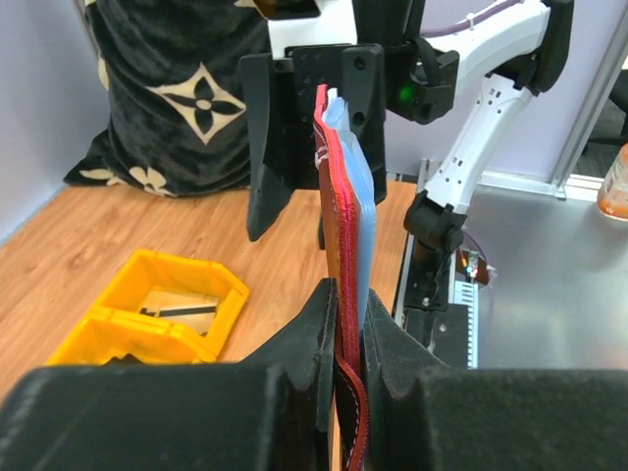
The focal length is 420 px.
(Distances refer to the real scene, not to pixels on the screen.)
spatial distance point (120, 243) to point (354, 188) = 788 mm
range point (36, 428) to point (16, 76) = 979 mm
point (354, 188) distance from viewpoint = 96 mm
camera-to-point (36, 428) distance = 33 mm
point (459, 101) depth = 839 mm
